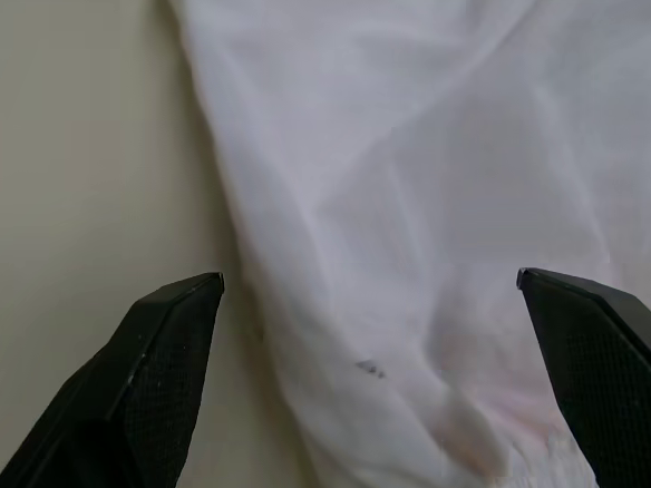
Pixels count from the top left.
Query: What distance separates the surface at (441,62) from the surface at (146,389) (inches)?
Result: About 4.7 inches
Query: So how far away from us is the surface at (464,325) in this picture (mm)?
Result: About 115 millimetres
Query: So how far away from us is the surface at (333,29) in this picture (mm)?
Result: About 119 millimetres
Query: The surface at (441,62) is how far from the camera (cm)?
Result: About 13.2 centimetres
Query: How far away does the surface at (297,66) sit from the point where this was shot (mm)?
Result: About 113 millimetres
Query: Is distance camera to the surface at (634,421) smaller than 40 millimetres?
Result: No
